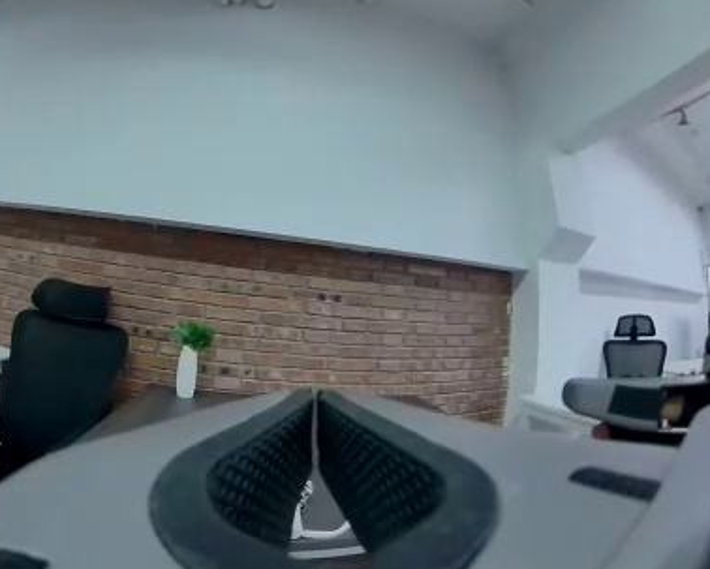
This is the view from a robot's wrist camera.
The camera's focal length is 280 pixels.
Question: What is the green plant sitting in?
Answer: A white vase

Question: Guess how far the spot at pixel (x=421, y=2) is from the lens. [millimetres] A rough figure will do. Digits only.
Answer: 1456

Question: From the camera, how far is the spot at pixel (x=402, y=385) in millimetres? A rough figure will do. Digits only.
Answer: 1368

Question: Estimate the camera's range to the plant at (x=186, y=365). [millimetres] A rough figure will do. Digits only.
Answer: 943

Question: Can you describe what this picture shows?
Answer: An office seen past a gripper's dark, textured fingers, with black chairs, a potted plant on a dark surface and a brick wall below a white upper wall.

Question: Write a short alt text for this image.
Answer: A gripper's view of an office with a brick wall, black chairs and a small green plant.

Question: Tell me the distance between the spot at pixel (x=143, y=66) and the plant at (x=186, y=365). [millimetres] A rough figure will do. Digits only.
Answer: 1442

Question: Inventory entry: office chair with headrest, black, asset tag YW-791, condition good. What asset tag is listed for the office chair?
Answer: YW-791

